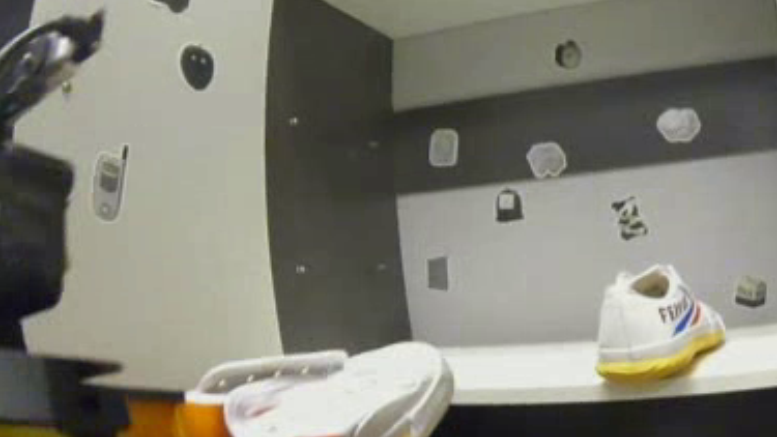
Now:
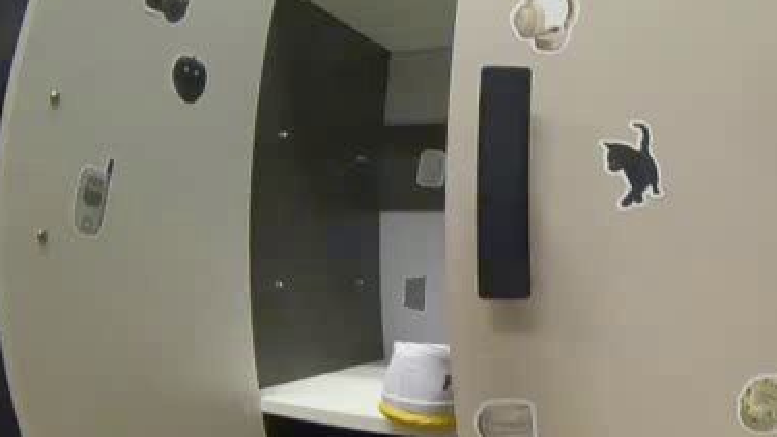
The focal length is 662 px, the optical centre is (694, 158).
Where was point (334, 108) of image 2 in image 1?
[342, 97]
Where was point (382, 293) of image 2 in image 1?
[404, 275]
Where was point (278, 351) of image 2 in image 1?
[304, 331]
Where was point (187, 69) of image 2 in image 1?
[194, 57]
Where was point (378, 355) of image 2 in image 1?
[404, 335]
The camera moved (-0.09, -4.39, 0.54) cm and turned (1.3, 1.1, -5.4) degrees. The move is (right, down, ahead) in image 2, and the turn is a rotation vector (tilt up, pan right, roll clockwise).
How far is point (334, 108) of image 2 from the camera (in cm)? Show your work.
Match in image 1: (342, 97)
Lens distortion: too large to triangulate
Estimated depth ≈ 68.4 cm
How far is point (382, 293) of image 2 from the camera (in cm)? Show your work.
Match in image 1: (404, 275)
Lens distortion: too large to triangulate
Estimated depth ≈ 78.0 cm
